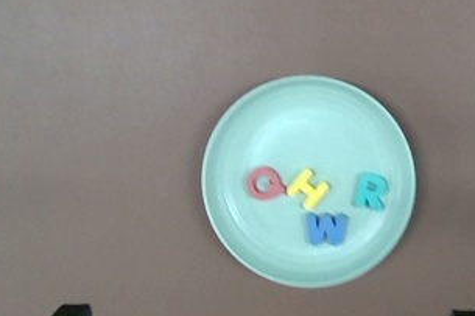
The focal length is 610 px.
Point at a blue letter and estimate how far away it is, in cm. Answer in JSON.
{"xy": [324, 226], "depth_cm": 58.3}
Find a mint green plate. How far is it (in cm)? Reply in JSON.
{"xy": [293, 125], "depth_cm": 58.4}
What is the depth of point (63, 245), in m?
0.60
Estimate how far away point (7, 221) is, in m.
0.60
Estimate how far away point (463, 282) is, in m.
0.59
